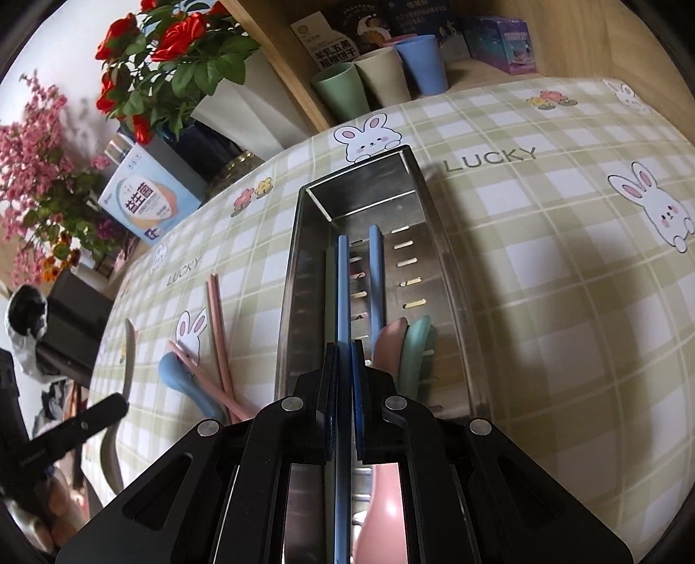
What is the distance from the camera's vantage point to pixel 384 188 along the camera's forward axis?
0.208 m

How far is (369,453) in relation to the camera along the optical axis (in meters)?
0.066

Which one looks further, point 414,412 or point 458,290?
point 458,290

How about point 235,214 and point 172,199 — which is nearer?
point 235,214

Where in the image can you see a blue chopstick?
(342, 286)

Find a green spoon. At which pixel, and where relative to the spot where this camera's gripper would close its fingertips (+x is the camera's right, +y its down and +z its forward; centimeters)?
(415, 347), offset (3.5, -0.7, -0.2)

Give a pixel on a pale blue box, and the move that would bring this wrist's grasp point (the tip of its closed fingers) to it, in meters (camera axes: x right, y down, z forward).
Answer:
(146, 202), offset (-0.489, -0.250, 0.382)

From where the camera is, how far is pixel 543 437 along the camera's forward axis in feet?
0.281

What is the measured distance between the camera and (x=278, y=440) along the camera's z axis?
62 millimetres

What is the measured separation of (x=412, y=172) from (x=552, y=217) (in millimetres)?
103

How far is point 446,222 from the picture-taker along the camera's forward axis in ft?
0.579

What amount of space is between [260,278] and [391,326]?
145 mm

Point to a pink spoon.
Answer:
(388, 343)

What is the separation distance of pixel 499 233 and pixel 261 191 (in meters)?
0.307

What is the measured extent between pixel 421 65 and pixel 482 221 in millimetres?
331

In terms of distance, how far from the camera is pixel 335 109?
0.337 meters

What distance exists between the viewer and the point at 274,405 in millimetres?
77

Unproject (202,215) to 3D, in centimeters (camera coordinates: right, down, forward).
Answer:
(-25.7, -13.3, 43.1)

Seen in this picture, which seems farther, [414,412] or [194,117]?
[194,117]

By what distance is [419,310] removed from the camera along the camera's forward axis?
15.4cm

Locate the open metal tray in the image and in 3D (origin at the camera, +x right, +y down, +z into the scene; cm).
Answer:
(289, 278), at (-3.2, -0.6, 16.0)

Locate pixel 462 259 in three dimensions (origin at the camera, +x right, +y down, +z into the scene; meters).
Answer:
(0.075, -0.018, 0.156)
